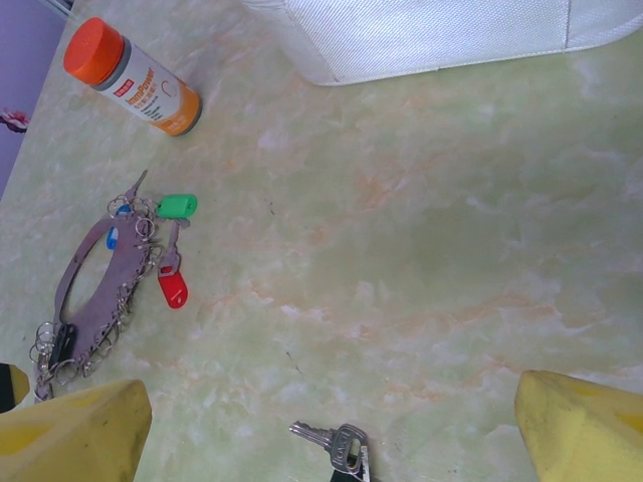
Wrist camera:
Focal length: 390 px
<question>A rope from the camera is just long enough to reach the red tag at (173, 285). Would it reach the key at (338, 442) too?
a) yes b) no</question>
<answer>a</answer>
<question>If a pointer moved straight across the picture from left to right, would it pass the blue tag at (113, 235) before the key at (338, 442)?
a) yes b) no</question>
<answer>a</answer>
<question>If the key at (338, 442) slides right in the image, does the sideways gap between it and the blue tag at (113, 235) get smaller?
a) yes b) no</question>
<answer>b</answer>
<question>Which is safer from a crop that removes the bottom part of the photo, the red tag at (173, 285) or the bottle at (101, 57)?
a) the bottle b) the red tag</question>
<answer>a</answer>
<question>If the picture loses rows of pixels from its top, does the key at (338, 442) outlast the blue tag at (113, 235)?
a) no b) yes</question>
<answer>b</answer>
